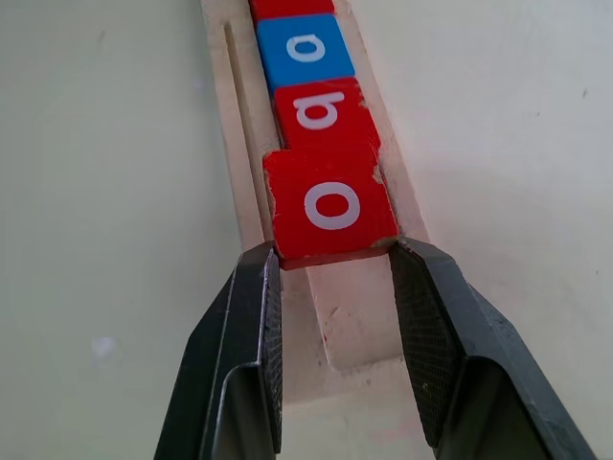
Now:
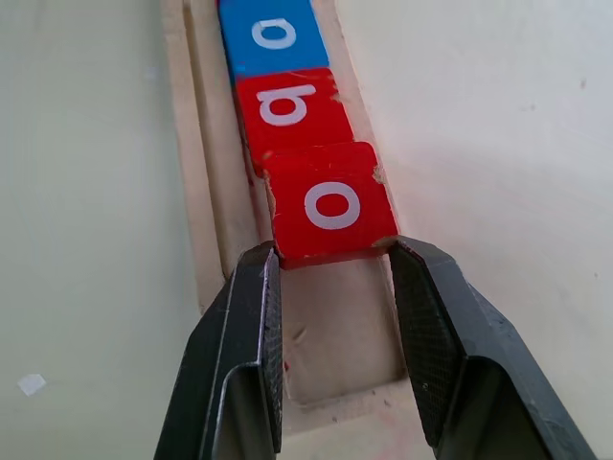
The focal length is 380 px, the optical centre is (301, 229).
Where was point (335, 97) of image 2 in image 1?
[362, 103]
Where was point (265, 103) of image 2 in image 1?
[301, 109]
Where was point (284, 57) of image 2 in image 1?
[316, 69]
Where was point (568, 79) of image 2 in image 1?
[570, 85]
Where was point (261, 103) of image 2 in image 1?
[297, 109]
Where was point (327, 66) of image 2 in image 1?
[353, 76]
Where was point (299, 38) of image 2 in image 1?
[328, 52]
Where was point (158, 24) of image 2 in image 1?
[201, 40]
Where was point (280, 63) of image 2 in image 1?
[312, 74]
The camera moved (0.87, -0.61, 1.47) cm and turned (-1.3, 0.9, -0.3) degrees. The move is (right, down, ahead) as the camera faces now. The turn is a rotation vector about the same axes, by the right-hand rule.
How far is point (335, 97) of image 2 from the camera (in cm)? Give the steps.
In image 1: (362, 103)
Lens distortion: small
With the camera's turn undone = (362, 103) rotated by (1.3, -0.9, 0.3) degrees = (357, 94)
Shift in x = 357 − 335 = 22 px
Pixels from centre = 357 − 301 = 56 px
Depth = (focal length × move right − pixels from centre × move ahead) ÷ shift = (380 × 0.87 − 56 × 1.47) ÷ 22 = (330.6 − 82.32) ÷ 22 = 248.28 ÷ 22 = 11.3 cm
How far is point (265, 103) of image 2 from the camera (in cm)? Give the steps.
In image 1: (301, 109)
Lens distortion: small
With the camera's turn undone = (301, 109) rotated by (1.3, -0.9, 0.3) degrees = (296, 99)
Shift in x = 296 − 265 = 31 px
Pixels from centre = 296 − 301 = -5 px
Depth = (focal length × move right − pixels from centre × move ahead) ÷ shift = (380 × 0.87 − (-5) × 1.47) ÷ 31 = (330.6 − (-7.35)) ÷ 31 = 337.95 ÷ 31 = 10.9 cm
